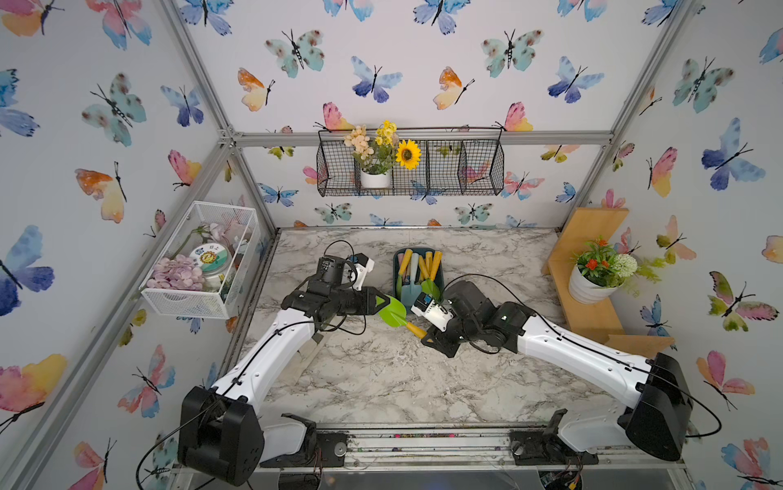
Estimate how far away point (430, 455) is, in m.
0.747
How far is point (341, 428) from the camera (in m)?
0.791
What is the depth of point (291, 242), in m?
1.193
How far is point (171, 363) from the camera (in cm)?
72.6
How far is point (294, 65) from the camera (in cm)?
82.0
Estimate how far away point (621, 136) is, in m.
0.932
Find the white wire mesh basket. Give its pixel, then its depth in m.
(204, 266), 0.654 m
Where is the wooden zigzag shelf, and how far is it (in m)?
(571, 227), 0.919 m
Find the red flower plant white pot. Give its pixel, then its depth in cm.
(596, 274), 83.2 cm
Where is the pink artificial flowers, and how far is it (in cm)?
(180, 272), 60.8 cm
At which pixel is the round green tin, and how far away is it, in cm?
(212, 258), 66.6 cm
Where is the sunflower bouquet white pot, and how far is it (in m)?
(377, 151), 0.878 m
